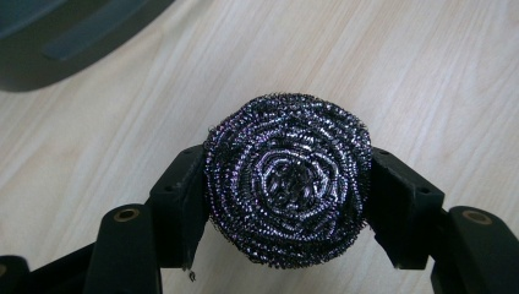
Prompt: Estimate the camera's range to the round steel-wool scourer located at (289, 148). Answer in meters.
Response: 0.083m

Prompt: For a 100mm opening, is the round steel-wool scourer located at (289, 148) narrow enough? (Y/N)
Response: Y

